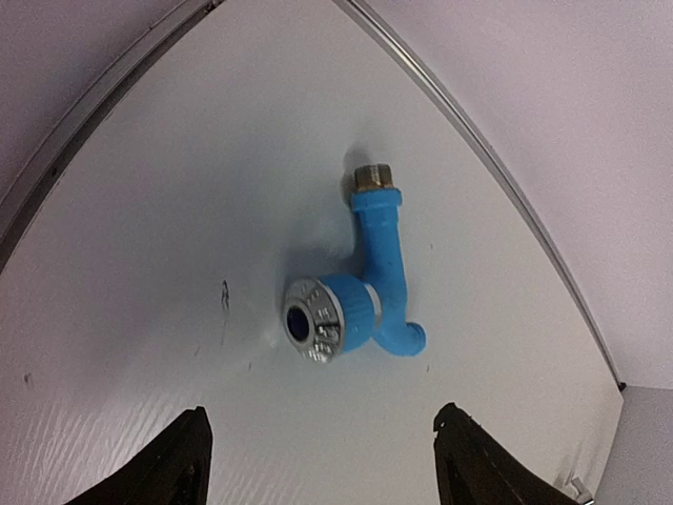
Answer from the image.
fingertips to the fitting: 5.6 centimeters.
